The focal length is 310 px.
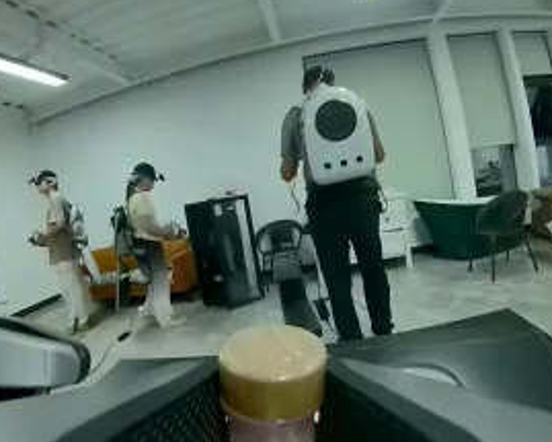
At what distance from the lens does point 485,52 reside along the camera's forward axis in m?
3.149

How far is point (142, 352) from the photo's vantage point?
7.223 ft

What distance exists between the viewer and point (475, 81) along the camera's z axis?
3224mm

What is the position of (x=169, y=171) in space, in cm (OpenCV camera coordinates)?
(-131.0, -59.9, 367.9)

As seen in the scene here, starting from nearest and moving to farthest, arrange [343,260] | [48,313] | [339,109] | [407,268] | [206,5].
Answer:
[339,109] < [343,260] < [206,5] < [407,268] < [48,313]

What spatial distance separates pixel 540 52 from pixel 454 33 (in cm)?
127.0

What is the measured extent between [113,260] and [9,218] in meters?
1.616

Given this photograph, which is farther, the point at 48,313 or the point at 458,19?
the point at 48,313

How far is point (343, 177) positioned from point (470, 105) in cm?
306.8

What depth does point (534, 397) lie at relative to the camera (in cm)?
29.2

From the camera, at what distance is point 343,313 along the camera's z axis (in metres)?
1.640

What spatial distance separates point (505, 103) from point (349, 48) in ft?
6.875

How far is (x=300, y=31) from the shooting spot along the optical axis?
3.089 metres

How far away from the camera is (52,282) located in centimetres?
396.6

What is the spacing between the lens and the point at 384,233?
3005 millimetres

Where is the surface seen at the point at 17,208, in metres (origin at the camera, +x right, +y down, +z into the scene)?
(-3.522, -0.141, 3.548)

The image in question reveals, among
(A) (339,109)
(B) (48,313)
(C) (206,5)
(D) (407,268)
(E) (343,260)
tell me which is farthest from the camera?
(B) (48,313)

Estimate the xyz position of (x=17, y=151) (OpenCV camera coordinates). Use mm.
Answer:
(-3614, -944, 3571)

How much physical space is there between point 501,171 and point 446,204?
151.2 centimetres

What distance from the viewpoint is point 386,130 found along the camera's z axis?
11.319 feet

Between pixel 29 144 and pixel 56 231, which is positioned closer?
pixel 56 231

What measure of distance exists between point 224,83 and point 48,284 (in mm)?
3724

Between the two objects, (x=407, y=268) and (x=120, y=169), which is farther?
(x=120, y=169)
